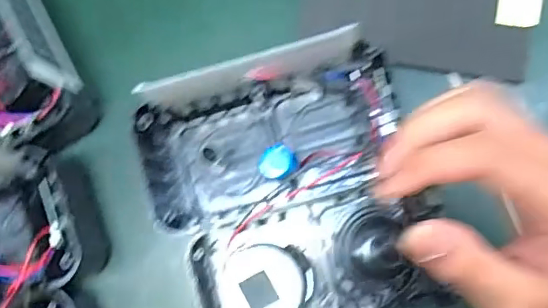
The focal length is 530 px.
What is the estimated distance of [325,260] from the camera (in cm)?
38.6

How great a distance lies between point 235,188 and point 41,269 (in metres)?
0.143

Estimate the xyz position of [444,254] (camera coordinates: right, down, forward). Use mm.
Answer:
(69, 40, 208)

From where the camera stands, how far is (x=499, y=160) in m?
0.208

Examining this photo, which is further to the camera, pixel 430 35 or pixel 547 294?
pixel 430 35

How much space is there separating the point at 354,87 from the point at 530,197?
0.664ft

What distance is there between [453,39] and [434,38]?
14 mm

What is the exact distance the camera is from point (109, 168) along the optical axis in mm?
418

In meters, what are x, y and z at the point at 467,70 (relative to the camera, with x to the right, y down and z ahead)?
(0.145, -0.062, 0.393)

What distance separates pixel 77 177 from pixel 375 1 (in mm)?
262

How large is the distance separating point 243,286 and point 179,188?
0.096 meters

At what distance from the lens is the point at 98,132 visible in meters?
0.419

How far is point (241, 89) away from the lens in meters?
0.360

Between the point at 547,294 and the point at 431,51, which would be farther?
the point at 431,51

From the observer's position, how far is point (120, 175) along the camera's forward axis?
16.47 inches

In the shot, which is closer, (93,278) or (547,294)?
(547,294)

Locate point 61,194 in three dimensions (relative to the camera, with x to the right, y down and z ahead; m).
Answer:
(-0.144, 0.028, 0.367)

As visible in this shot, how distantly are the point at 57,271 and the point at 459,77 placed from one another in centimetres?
31.7

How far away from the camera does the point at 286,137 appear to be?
1.314ft

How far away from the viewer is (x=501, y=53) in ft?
1.270

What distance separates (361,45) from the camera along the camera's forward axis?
1.162ft
